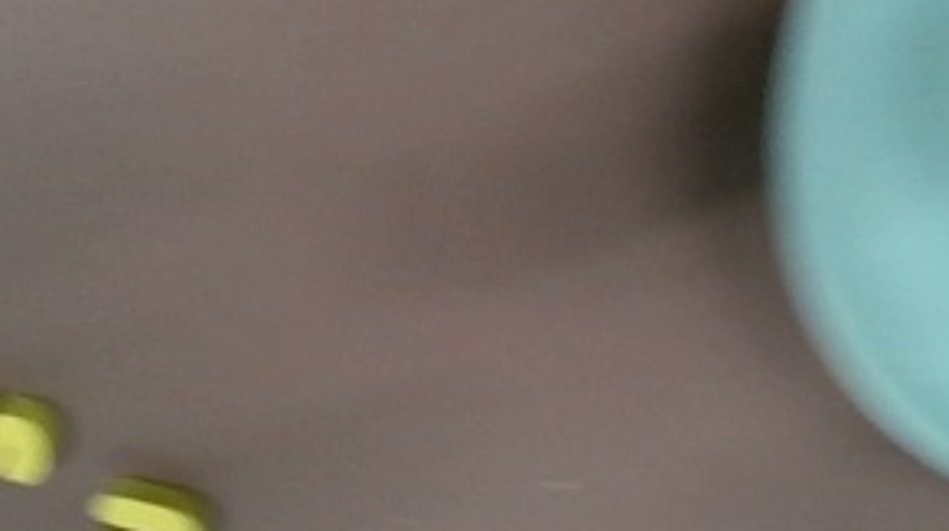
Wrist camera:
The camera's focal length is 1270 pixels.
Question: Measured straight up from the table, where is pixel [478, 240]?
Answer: 0.0 centimetres

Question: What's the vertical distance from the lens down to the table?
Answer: 24.4 centimetres

